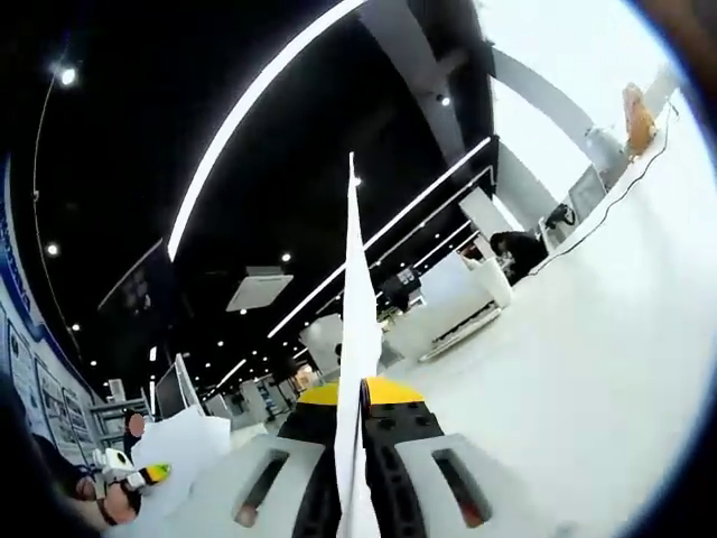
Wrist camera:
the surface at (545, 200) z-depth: 129.8in.
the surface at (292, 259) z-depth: 151.2in.
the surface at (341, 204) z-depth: 132.9in.
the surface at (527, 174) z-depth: 131.7in.
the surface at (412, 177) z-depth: 143.1in.
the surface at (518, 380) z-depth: 7.8in.
